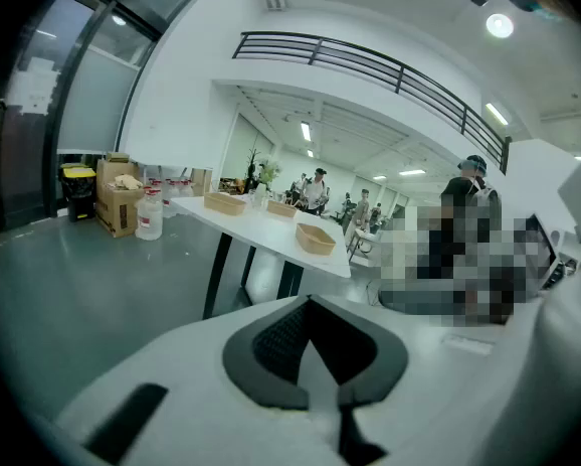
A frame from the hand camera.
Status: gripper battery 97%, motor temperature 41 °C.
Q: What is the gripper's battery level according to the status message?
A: The gripper's battery level is 97%.
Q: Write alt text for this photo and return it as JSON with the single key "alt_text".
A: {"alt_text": "Wide-angle view of a bright indoor workspace with a white table, several people in the background and a pixelated area on the right."}
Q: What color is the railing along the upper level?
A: The railing is black.
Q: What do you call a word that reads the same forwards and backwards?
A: A palindrome
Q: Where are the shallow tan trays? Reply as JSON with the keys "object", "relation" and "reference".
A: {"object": "shallow tan trays", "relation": "on", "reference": "white table"}
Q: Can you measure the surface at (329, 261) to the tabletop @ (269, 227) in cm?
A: About 26 cm.
